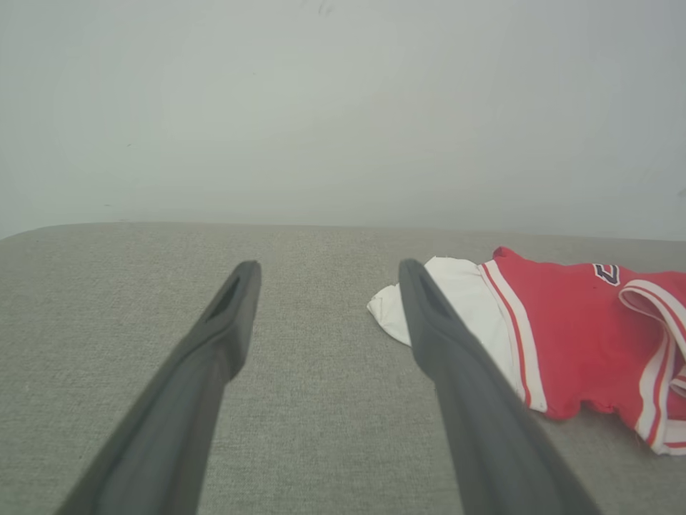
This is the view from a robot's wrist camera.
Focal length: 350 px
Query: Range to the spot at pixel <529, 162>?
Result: approx. 0.623 m
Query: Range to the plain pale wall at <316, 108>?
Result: approx. 0.548 m
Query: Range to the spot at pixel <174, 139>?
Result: approx. 0.561 m
